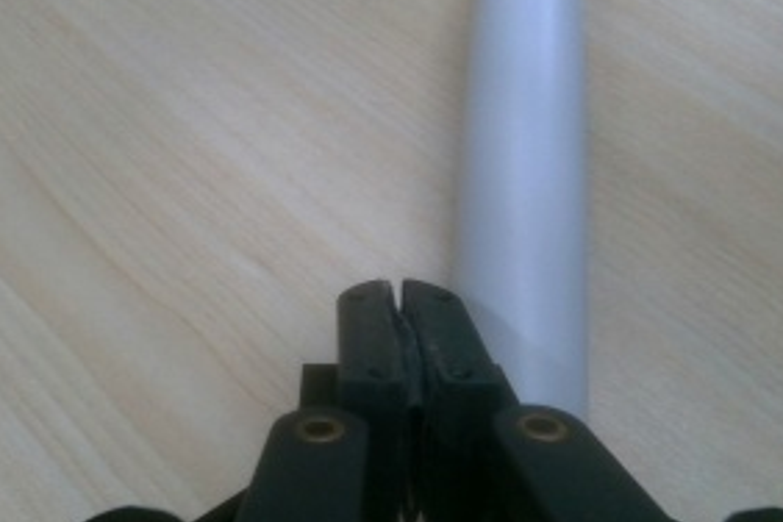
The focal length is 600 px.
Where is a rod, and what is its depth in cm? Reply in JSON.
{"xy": [526, 165], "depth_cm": 12.6}
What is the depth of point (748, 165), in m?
0.14
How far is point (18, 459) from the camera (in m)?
0.13
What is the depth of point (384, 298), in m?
0.10
